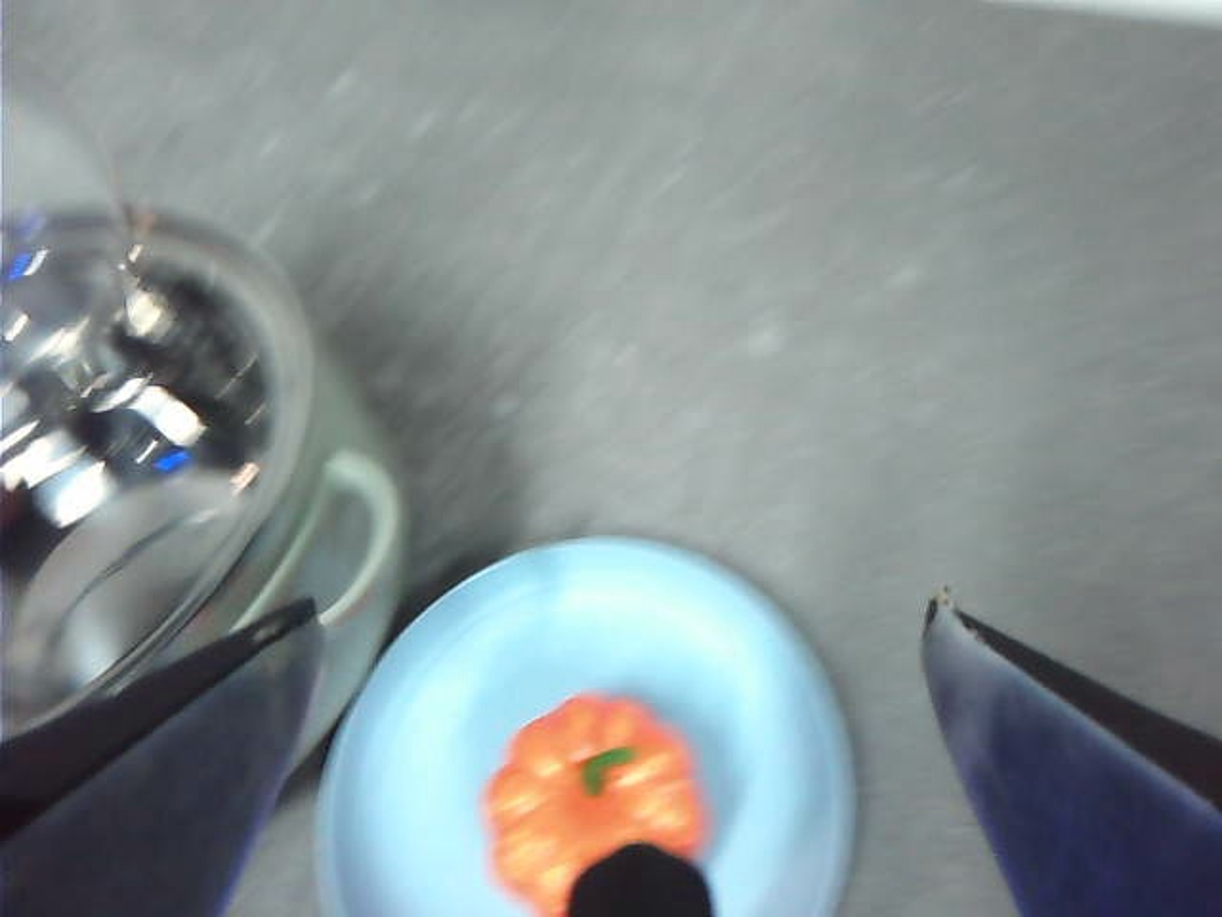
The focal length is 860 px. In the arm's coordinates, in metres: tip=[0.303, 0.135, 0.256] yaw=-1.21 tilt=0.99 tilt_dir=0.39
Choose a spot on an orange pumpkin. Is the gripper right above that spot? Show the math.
Orange pumpkin: pixel (596, 778)
Going straight down, the gripper lands at: (650, 888)
Error right in the image ≈ -0.016 m
Error up in the image ≈ 0.024 m
Image right, in the arm's axes = (cos(yaw), sin(yaw)) = (cos(-1.21), sin(-1.21)) = (0.353, -0.936)
Image up, in the arm's axes = (-sin(yaw), cos(yaw)) = (0.936, 0.353)
Move = error right × image right + error up × image up = -0.016 × (0.353, -0.936) + 0.024 × (0.936, 0.353) = (0.017, 0.023) m
New position = tip + move = (0.303, 0.135) + (0.017, 0.023) = (0.320, 0.158) m
Length of the move = √(0.017² + 0.023²) = 0.029 m
Lined up (within 0.02 m)? 0.029 ≥ 0.02, so no
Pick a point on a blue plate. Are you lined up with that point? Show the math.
Blue plate: pixel (646, 621)
Going straight down, the gripper lands at: (650, 888)
Error right in the image ≈ 0.000 m
Error up in the image ≈ 0.105 m
Image right, in the arm's axes = (cos(yaw), sin(yaw)) = (cos(-1.21), sin(-1.21)) = (0.353, -0.936)
Image up, in the arm's axes = (-sin(yaw), cos(yaw)) = (0.936, 0.353)
Move = error right × image right + error up × image up = 0.000 × (0.353, -0.936) + 0.105 × (0.936, 0.353) = (0.098, 0.037) m
New position = tip + move = (0.303, 0.135) + (0.098, 0.037) = (0.401, 0.172) m
Length of the move = √(0.098² + 0.037²) = 0.105 m
Lined up (within 0.02 m)? 0.105 ≥ 0.02, so no
